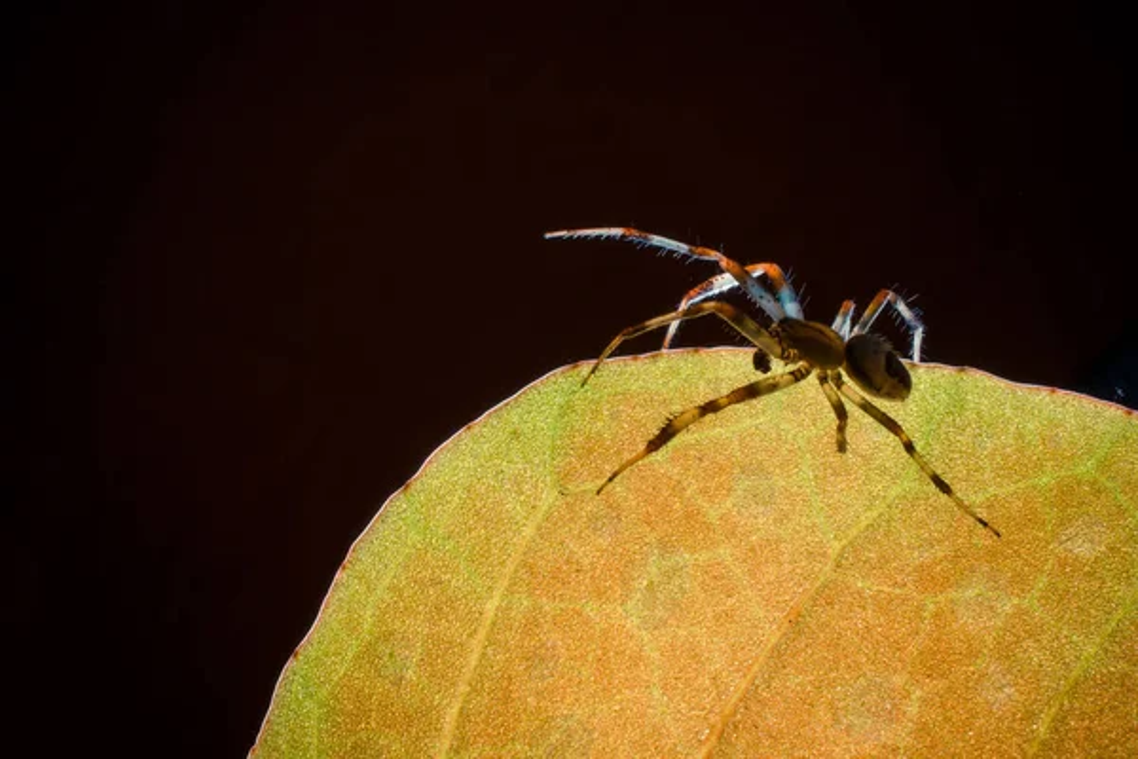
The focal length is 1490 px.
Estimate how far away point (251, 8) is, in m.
0.07
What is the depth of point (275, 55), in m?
0.07
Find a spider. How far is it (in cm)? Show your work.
Location: (784, 346)
Edge pixels: (545, 236), (996, 532)
Apparent size = sqrt((996 - 545)^2 + (532 - 236)^2) = 539 px
Actual size: about 1.9 cm
Depth = focal length * actual size / apparent size = 1490 * 1.9 / 539 = 5.3 cm
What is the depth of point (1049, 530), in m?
0.04
